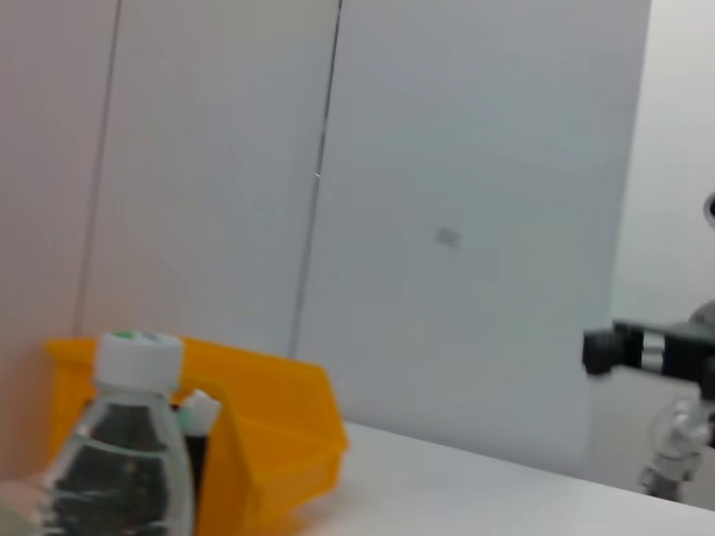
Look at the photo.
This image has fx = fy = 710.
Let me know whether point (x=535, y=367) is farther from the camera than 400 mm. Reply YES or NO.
YES.
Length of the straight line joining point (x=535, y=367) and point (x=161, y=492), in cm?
68.1 cm.
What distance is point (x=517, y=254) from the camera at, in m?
0.893 m.
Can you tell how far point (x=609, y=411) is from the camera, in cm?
243.7 cm.
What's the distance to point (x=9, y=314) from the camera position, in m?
0.562 m.
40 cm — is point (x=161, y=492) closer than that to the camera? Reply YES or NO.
YES.
